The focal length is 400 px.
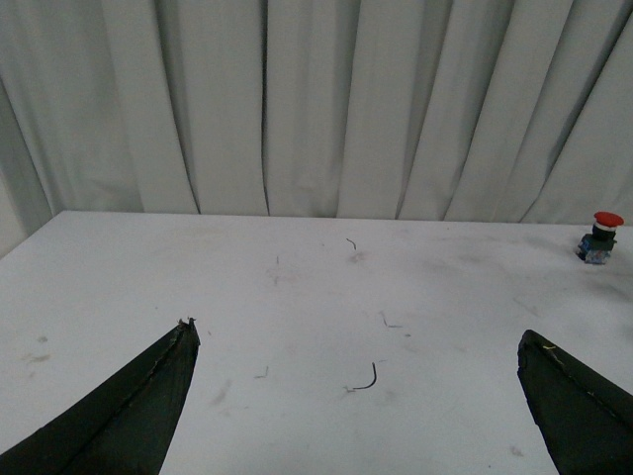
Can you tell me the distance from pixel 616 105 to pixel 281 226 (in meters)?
0.538

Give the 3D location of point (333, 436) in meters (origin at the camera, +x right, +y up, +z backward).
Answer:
(0.014, -0.172, -0.348)

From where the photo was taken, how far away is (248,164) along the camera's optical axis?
2.070 feet

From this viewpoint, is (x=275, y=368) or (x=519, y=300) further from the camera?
(x=519, y=300)

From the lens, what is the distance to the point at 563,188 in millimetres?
665

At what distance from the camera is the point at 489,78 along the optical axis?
0.560 m

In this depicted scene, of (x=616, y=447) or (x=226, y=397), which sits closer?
(x=616, y=447)

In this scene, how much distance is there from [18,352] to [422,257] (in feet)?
1.731

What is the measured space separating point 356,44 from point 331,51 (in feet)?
0.116

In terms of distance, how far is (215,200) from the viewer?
67.6 cm

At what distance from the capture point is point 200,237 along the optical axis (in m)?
0.633

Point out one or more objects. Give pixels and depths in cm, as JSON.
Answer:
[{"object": "table", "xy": [297, 297], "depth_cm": 51.6}]

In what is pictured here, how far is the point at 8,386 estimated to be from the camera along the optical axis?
1.252 feet

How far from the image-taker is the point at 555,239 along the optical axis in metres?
0.671

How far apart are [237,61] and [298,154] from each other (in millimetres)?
159

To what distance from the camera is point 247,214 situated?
0.696m

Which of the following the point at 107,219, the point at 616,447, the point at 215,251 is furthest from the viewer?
the point at 107,219

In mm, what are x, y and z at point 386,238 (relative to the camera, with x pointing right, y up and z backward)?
(113, 7, -653)
